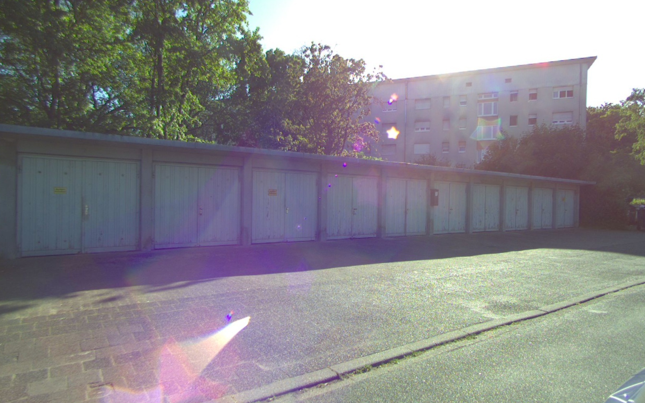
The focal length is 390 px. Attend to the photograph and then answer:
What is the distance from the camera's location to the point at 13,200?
827 centimetres

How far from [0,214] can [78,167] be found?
1.80m

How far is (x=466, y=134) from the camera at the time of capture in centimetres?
4614

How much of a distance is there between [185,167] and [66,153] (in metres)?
2.81

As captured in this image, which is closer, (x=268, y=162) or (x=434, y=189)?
(x=268, y=162)

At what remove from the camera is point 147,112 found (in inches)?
597

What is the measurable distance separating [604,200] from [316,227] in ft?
68.4

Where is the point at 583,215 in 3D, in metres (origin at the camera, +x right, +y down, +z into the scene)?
(16.50, 0.86, 25.11)

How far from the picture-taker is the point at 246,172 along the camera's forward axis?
37.8 feet

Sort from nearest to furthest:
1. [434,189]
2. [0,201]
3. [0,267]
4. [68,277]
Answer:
[68,277], [0,267], [0,201], [434,189]

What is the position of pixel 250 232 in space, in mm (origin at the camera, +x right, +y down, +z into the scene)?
(-2170, 896, 11606)

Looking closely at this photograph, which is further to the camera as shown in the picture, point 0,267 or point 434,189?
point 434,189

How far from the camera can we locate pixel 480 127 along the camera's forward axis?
157 feet

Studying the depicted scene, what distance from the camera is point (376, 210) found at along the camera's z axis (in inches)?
585

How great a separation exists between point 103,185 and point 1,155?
6.76 feet

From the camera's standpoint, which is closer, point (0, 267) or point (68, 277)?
point (68, 277)

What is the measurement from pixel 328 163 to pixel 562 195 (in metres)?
17.5

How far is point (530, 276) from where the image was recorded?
8313 millimetres

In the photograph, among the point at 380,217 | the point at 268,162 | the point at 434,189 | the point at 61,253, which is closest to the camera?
the point at 61,253

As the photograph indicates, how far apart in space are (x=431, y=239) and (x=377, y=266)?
657 centimetres

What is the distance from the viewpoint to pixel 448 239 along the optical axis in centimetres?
1488

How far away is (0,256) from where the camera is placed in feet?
26.8

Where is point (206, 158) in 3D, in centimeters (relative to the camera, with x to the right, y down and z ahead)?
(-328, -116, 1086)
